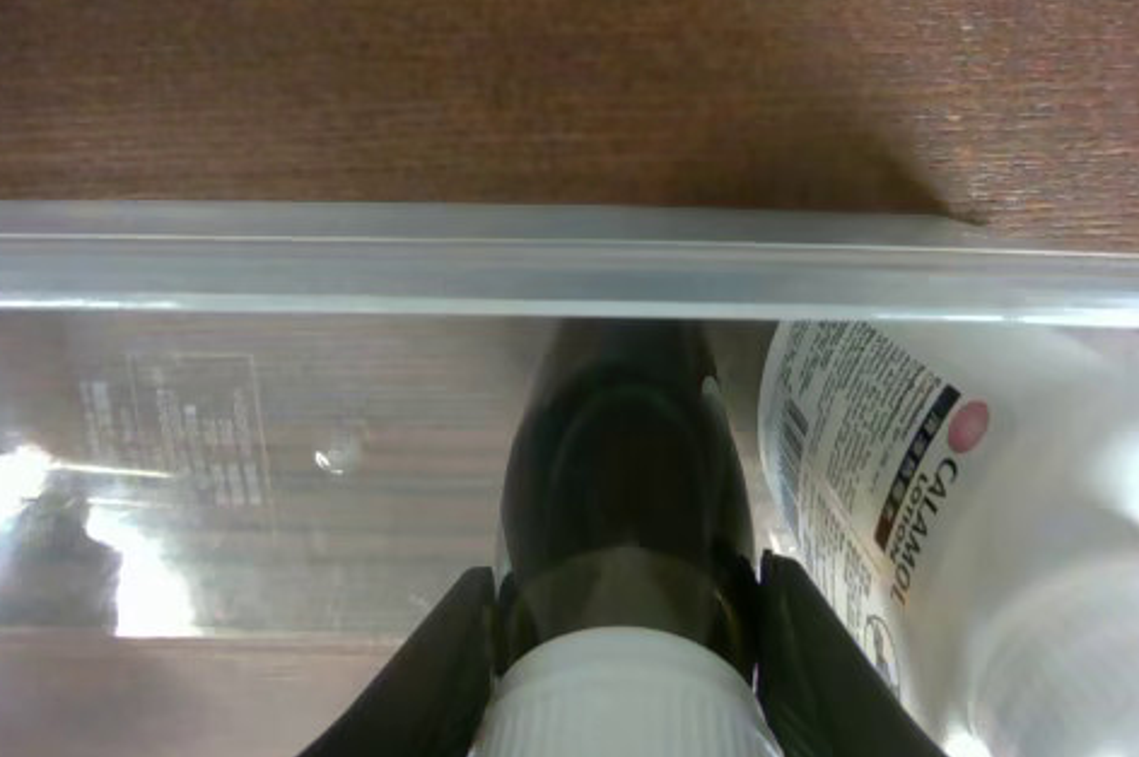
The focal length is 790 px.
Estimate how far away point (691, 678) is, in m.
0.070
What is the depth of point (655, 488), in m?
0.092
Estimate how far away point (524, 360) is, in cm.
18.1
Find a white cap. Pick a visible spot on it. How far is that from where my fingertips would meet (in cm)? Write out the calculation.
Where the fingertips would meet: pixel (592, 610), depth ≈ 9.5 cm
White cap: pixel (618, 690), depth ≈ 6.8 cm
Ahead = object depth - fingertip depth = 6.8 - 9.5 = -2.7 cm
Right of the fingertips ≈ 0.2 cm
Down from the fingertips ≈ -0.3 cm
Distance = √(ahead² + right² + down²) = √((-2.7)² + 0.2² + (-0.3)²) = 2.7 cm
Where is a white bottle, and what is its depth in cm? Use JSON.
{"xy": [1017, 497], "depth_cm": 8.2}
